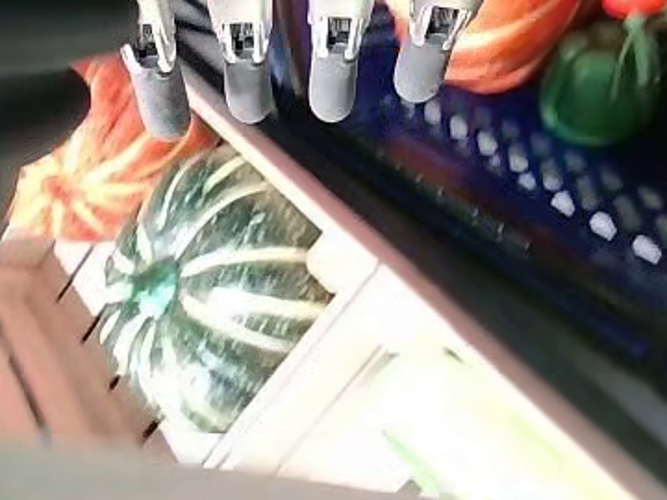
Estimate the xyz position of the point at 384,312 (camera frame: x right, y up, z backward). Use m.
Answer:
(0.030, -0.037, -0.353)

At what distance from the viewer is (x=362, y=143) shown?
0.47 m

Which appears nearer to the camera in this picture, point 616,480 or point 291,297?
point 616,480

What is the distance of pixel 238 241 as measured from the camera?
0.42 meters

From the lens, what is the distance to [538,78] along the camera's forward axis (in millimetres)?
460

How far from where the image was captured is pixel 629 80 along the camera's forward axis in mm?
426

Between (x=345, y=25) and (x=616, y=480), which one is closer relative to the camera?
(x=345, y=25)

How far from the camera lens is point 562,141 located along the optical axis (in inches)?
18.27

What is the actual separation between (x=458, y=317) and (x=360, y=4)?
22.5cm

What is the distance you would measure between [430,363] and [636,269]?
0.511 feet

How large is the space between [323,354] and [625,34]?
0.990 ft

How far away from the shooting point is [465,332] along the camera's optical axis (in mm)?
335

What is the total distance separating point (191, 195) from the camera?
46.2 cm

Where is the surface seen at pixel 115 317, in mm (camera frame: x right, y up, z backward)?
(-184, -57, -482)

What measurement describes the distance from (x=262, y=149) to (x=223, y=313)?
0.12 m

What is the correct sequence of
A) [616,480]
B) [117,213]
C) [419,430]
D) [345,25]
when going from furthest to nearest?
1. [117,213]
2. [419,430]
3. [616,480]
4. [345,25]

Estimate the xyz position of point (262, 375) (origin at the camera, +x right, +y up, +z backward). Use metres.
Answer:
(-0.049, -0.086, -0.398)

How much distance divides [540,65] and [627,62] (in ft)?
0.18

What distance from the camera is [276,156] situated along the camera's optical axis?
42.7cm

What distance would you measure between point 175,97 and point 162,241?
1.047 ft

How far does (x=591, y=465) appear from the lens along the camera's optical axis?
29.2 centimetres

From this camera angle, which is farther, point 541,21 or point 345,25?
point 541,21

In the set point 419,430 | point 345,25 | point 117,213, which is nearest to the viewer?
point 345,25
